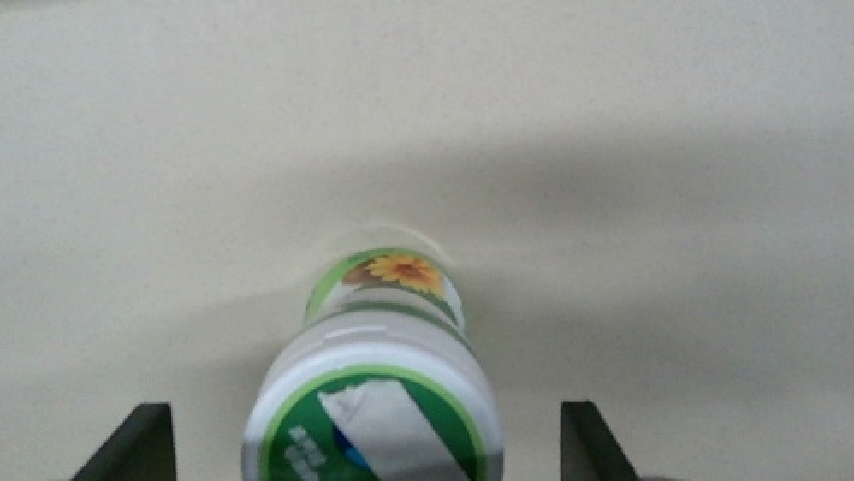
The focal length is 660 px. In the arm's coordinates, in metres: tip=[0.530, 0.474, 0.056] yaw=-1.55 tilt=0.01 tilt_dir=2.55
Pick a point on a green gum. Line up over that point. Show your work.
Green gum: at (375, 456)
Spot straight below the gripper: (370, 407)
Error right in the picture ~ 0.003 m
Error up in the picture ~ 0.001 m
Picture right, in the arm's axes = (cos(yaw), sin(yaw)) = (cos(-1.55), sin(-1.55)) = (0.021, -1.000)
Picture up, in the arm's axes = (-sin(yaw), cos(yaw)) = (1.000, 0.021)
Move = error right * picture right + error up * picture up = 0.003 * (0.021, -1.000) + 0.001 * (1.000, 0.021) = (0.001, -0.003) m
New position = tip + move = (0.530, 0.474) + (0.001, -0.003) = (0.531, 0.471) m
Length of the move = sqrt(0.001**2 + (-0.003)**2) = 0.003 m
Lined up to begin with (within 0.02 m)? 0.003 < 0.02, so yes
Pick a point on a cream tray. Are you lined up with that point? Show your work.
Cream tray: at (676, 113)
Spot straight below the gripper: (370, 407)
Error right in the picture ~ 0.094 m
Error up in the picture ~ 0.064 m
Picture right, in the arm's axes = (cos(yaw), sin(yaw)) = (cos(-1.55), sin(-1.55)) = (0.021, -1.000)
Picture up, in the arm's axes = (-sin(yaw), cos(yaw)) = (1.000, 0.021)
Move = error right * picture right + error up * picture up = 0.094 * (0.021, -1.000) + 0.064 * (1.000, 0.021) = (0.066, -0.093) m
New position = tip + move = (0.530, 0.474) + (0.066, -0.093) = (0.596, 0.381) m
Length of the move = sqrt(0.066**2 + (-0.093)**2) = 0.114 m
Lined up (within 0.02 m)? 0.114 >= 0.02, so no
